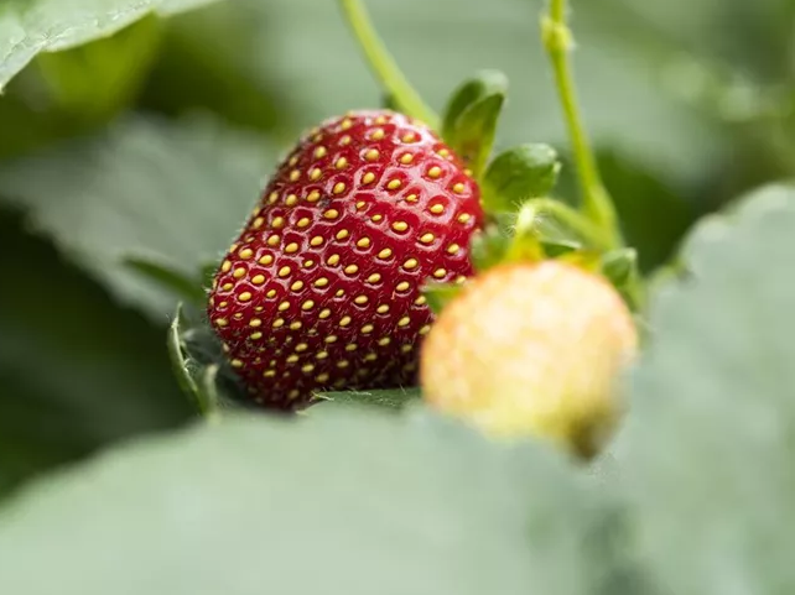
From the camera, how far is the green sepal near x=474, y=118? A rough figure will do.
around 20 centimeters
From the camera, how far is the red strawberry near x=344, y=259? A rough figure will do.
around 19 centimeters
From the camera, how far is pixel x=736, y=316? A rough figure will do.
around 14 centimeters
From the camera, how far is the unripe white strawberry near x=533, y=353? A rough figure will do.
around 16 centimeters
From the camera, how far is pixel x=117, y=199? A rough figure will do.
around 24 centimeters
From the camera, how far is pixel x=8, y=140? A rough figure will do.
around 28 centimeters
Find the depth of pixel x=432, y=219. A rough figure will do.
around 19 centimeters
